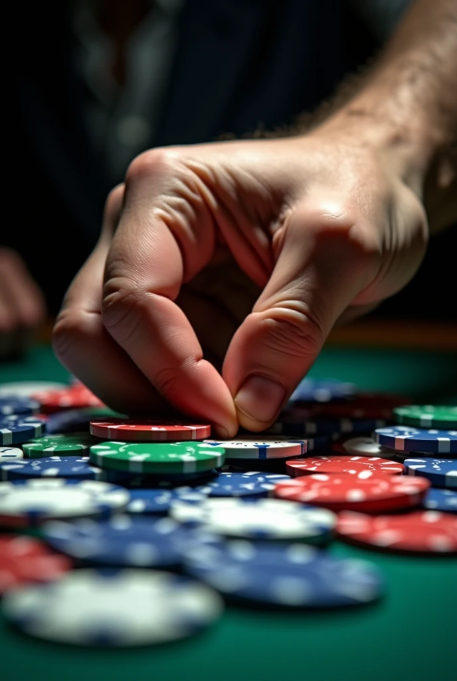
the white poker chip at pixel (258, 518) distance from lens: 26 centimeters
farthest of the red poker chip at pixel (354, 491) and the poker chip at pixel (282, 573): The red poker chip
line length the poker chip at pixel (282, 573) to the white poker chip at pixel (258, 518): 3 centimeters
